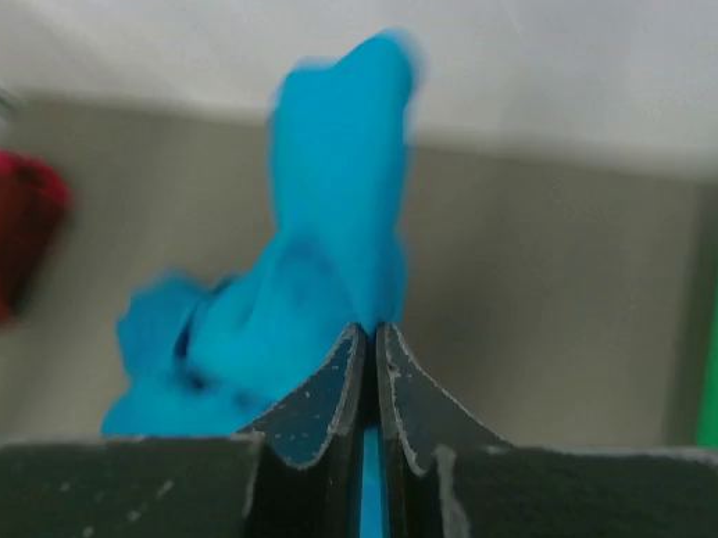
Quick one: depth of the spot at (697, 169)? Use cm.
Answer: approx. 43.6 cm
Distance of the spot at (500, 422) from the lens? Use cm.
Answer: approx. 44.0 cm
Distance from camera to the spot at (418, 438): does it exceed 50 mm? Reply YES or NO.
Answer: YES
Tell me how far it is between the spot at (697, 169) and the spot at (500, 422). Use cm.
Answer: approx. 26.7 cm
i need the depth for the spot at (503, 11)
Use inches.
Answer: approx. 13.8 in
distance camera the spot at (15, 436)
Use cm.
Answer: approx. 59.9 cm
